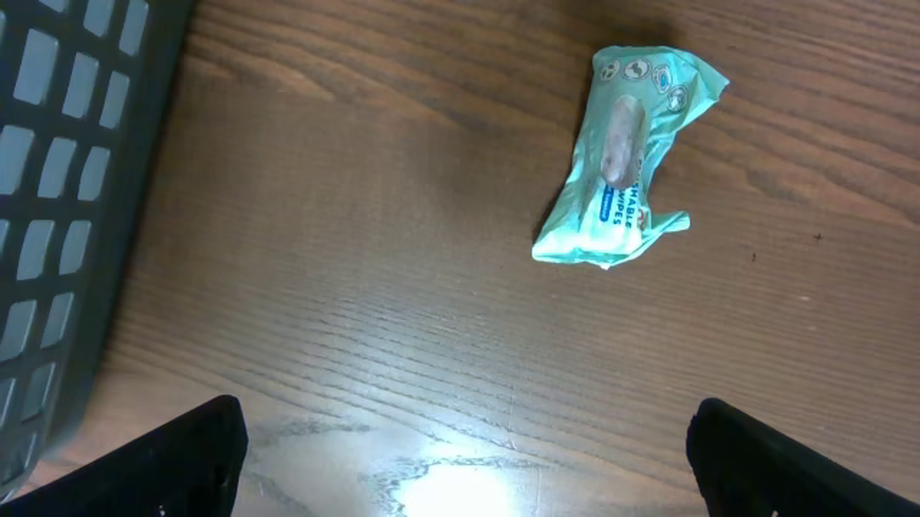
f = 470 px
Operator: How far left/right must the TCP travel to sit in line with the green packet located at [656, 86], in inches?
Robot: From here, 3.7 in to the right.
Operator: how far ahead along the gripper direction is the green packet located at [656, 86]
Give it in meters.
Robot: 0.166 m from the fingertips.
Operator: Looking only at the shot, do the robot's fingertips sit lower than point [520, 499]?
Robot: No.
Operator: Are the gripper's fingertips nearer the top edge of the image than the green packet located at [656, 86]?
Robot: No.
